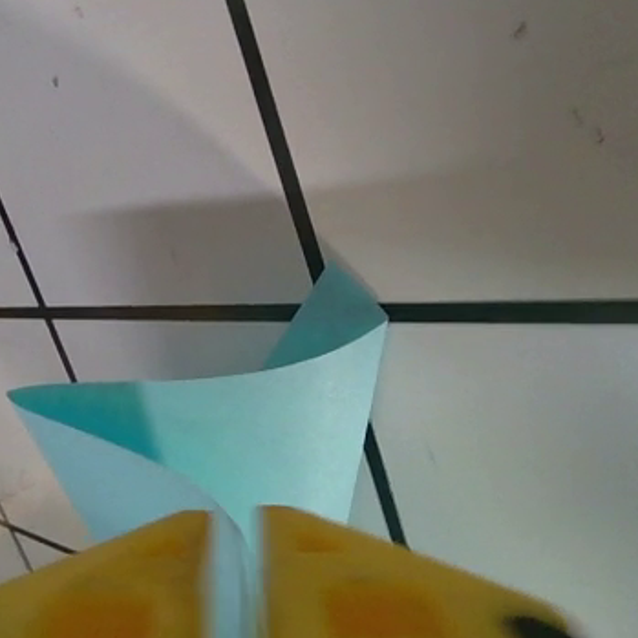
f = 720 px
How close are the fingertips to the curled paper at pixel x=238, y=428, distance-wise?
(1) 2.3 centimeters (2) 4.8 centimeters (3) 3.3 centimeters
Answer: (3)
